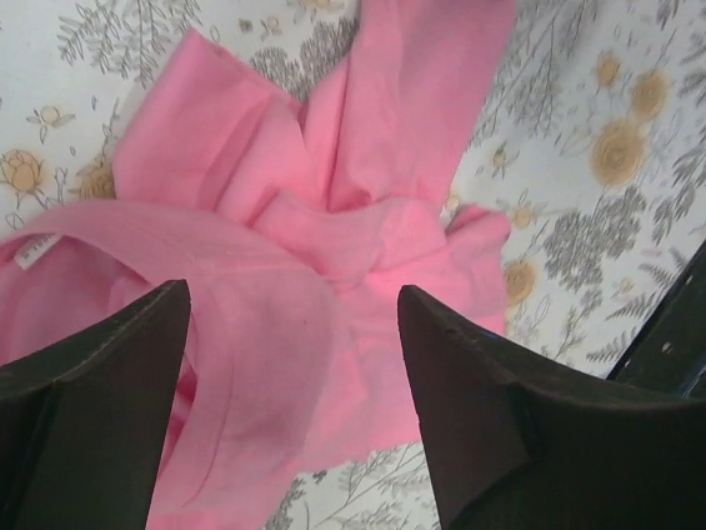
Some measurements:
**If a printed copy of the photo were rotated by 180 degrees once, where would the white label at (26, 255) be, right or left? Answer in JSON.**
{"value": "right"}

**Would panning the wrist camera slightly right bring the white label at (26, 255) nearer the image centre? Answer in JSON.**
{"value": "no"}

